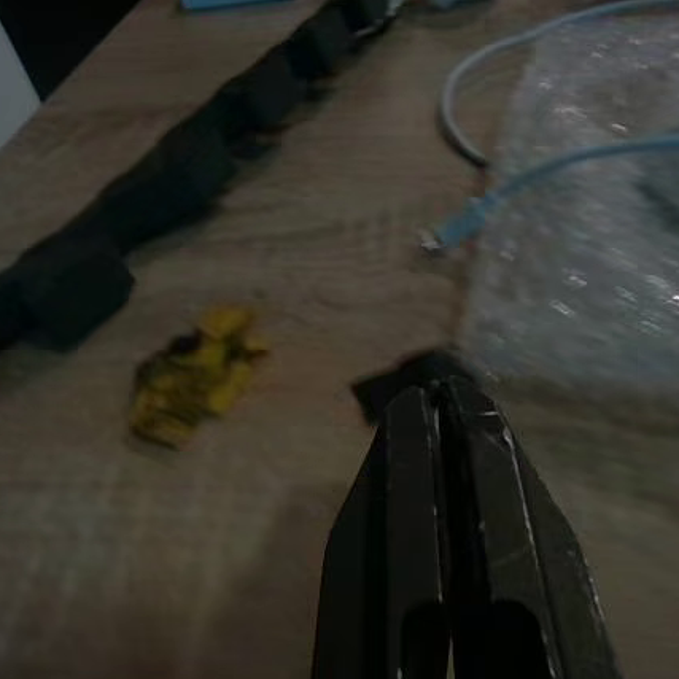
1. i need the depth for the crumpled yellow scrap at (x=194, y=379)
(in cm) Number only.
17.8
